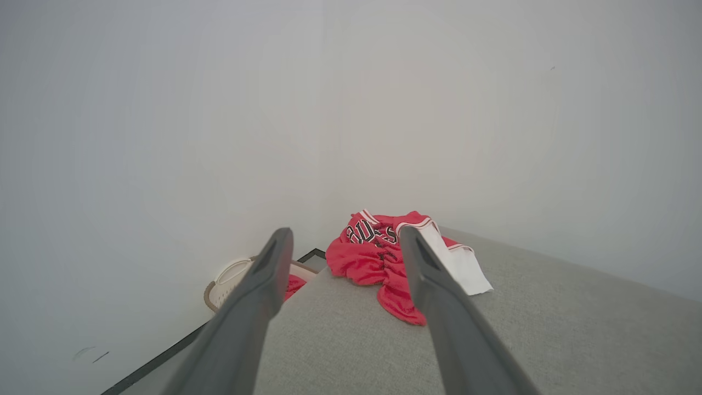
If I'm looking through this camera, how far away is the surface at (108, 233)? I need it in millimetres.
approx. 464 millimeters

So how far away from us is the surface at (606, 177) in this picture? I need it in millimetres.
approx. 529 millimeters

When you look at this picture and think about how far things are from the camera, which would you say is nearer, the surface at (208, 56) or the surface at (284, 360)?
the surface at (284, 360)

How far does the camera sit from the surface at (450, 65)? I need it in millimetres.
approx. 620 millimeters

